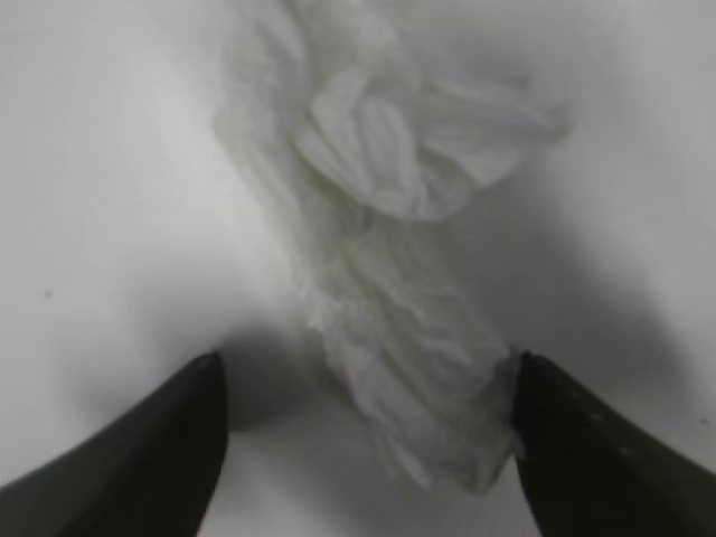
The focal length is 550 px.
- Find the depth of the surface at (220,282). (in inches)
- 4.9 inches, roughly.
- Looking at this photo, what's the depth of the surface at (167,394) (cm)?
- Its depth is about 9.9 centimetres.
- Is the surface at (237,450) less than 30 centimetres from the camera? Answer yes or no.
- Yes.
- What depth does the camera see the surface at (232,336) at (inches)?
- Roughly 5.0 inches.
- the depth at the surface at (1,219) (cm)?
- Roughly 11.9 centimetres.
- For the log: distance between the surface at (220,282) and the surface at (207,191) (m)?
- Best guess: 0.021 metres.
